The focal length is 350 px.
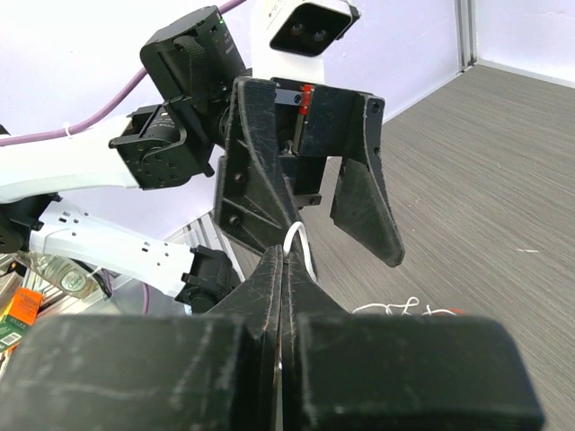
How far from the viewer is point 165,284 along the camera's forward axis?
0.474 meters

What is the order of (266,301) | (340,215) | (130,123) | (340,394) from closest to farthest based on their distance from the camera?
1. (340,394)
2. (266,301)
3. (340,215)
4. (130,123)

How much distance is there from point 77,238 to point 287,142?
325 mm

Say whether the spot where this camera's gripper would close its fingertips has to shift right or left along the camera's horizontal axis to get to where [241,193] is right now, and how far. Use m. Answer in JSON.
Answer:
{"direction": "left", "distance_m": 0.028}

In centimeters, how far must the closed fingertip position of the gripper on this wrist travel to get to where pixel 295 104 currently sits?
12.8

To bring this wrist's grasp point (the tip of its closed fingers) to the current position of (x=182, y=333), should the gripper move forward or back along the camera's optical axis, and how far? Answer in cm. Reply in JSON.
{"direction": "back", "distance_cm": 11.6}

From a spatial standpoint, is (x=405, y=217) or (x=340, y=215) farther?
(x=405, y=217)

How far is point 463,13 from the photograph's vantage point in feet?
2.568

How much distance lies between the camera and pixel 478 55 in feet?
2.761

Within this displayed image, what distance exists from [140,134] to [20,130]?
44.1 cm

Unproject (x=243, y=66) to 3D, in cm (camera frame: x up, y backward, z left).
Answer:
(11.8, -27.8, 3.6)

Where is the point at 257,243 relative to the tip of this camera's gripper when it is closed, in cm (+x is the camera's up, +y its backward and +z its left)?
(0.0, -7.5, 1.7)

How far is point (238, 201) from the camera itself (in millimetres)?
226

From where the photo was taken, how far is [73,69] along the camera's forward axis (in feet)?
1.910

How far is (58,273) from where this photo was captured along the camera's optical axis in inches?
29.00

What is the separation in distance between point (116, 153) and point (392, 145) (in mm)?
561

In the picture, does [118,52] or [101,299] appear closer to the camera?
[118,52]

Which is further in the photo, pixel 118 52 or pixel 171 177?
pixel 118 52

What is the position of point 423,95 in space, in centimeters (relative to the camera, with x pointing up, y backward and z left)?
(29.9, -87.4, -33.7)

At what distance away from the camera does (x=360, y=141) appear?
247 mm

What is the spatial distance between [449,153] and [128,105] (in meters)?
0.601

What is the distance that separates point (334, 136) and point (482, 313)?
13.36 inches

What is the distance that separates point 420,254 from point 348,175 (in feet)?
1.092

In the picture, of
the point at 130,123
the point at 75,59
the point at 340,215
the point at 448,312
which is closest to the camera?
the point at 340,215

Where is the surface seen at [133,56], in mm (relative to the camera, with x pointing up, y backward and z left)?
(275, -603, 269)

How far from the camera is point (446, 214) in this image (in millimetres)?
568

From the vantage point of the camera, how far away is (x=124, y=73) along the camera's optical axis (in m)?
0.613
